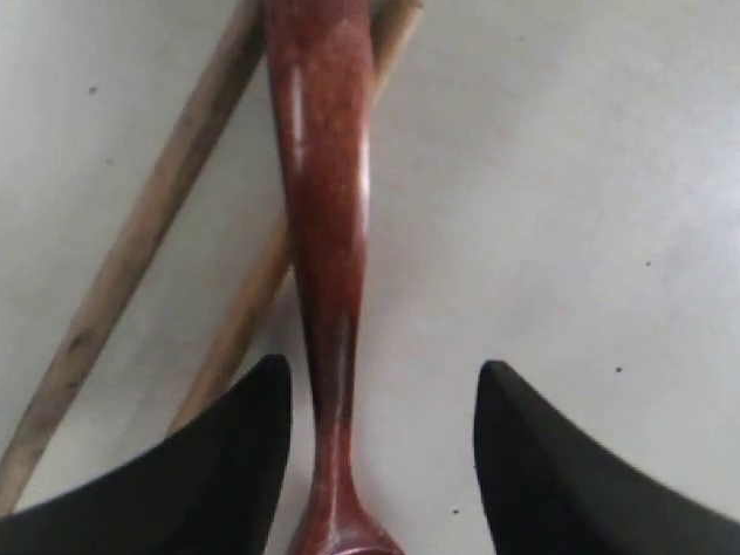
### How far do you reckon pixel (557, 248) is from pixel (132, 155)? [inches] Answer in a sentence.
Measured point to point, pixel (557, 248) and pixel (132, 155) are 4 inches apart.

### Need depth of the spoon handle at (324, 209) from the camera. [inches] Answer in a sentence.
The depth of the spoon handle at (324, 209) is 4 inches.

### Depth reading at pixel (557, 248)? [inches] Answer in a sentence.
The range from the camera to pixel (557, 248) is 5 inches.

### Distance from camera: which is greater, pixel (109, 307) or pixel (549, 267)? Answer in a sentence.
Between pixel (109, 307) and pixel (549, 267), the one lying at greater depth is pixel (549, 267).

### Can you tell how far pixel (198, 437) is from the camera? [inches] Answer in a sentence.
Pixel (198, 437) sits 3 inches from the camera.

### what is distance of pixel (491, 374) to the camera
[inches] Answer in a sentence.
The distance from the camera to pixel (491, 374) comes out to 4 inches.

